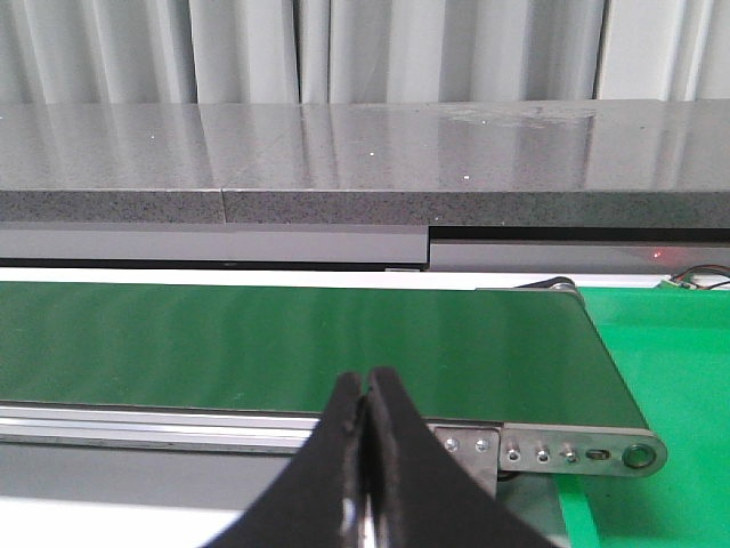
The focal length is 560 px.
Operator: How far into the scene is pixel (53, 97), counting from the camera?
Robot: 1212mm, roughly.
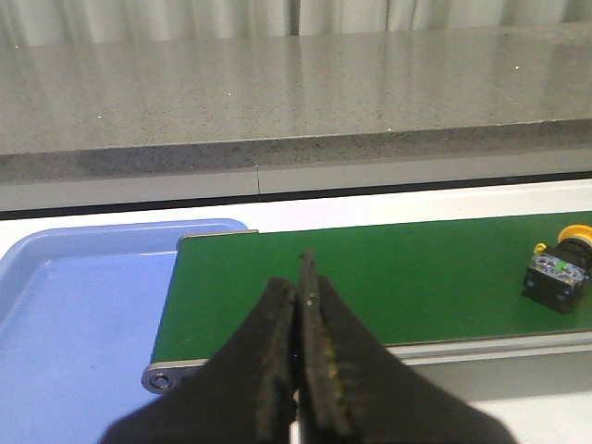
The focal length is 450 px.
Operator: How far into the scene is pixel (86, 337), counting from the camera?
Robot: 420mm, roughly.
